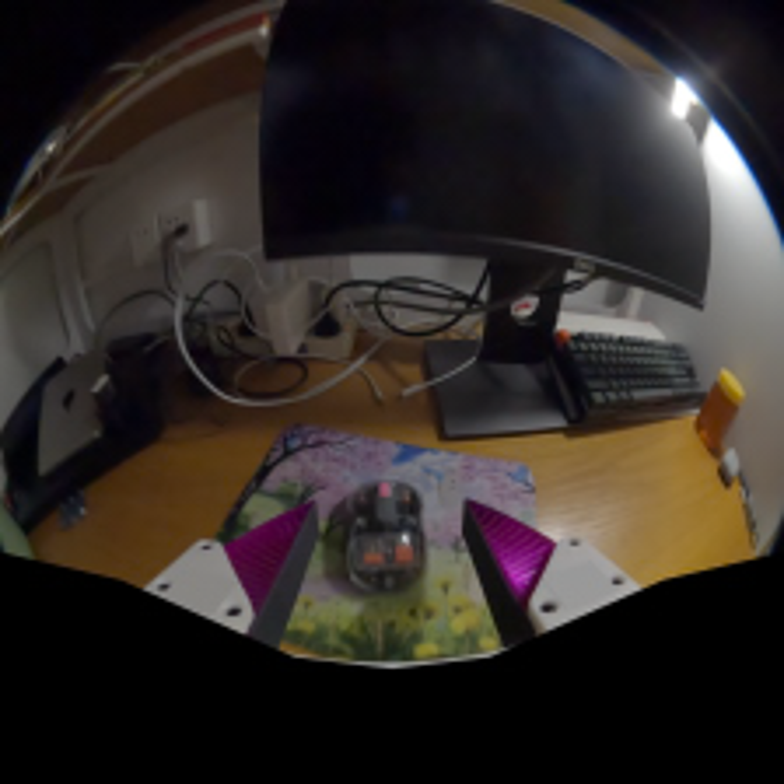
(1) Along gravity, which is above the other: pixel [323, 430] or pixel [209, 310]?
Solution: pixel [209, 310]
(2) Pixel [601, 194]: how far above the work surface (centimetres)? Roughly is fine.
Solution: about 26 centimetres
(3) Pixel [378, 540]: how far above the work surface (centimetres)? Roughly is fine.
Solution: about 4 centimetres
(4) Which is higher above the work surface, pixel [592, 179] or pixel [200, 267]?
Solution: pixel [592, 179]
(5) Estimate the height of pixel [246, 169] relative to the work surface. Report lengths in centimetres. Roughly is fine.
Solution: about 29 centimetres
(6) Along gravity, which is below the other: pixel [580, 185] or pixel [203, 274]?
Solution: pixel [203, 274]
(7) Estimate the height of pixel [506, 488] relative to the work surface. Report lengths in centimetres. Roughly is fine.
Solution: about 0 centimetres
